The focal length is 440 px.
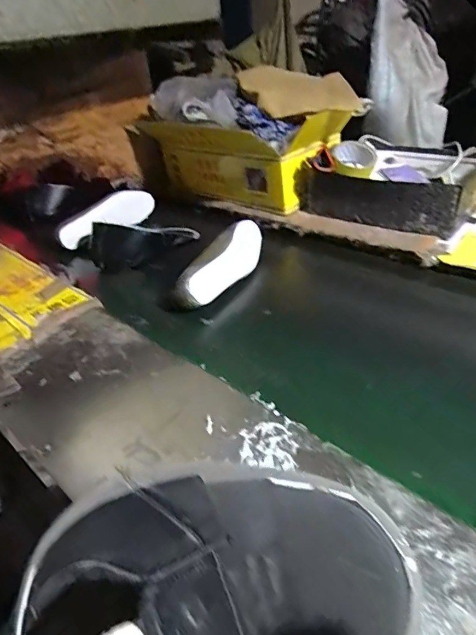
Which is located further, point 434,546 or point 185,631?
point 434,546

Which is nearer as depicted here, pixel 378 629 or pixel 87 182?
pixel 378 629

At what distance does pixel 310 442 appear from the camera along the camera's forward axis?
1.586 feet

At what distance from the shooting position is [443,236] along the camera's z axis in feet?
2.683

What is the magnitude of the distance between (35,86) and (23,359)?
0.698 meters

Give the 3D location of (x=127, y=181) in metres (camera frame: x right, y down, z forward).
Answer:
(-0.302, -0.372, 1.190)

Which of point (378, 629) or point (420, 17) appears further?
point (420, 17)

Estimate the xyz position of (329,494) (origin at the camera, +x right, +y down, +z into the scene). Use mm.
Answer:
(65, 125, 312)

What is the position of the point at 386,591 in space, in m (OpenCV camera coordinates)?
(0.097, 0.178, 0.288)

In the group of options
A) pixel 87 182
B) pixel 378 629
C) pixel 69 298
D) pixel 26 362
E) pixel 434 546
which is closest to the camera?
pixel 378 629

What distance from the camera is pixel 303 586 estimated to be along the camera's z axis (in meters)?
0.297

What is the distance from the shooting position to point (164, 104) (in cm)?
105.0

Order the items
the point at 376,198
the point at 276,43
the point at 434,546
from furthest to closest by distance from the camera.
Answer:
the point at 276,43, the point at 376,198, the point at 434,546

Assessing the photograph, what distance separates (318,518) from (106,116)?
42.27 inches

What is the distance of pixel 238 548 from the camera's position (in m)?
0.305

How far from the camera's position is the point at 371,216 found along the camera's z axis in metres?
0.888

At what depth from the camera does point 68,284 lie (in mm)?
831

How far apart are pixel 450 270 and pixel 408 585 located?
583mm

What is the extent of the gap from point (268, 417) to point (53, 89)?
0.974 meters

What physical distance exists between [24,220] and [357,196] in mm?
819

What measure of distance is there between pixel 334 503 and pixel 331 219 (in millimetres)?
729

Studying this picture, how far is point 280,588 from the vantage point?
0.979 ft

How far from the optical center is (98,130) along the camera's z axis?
1.081 metres
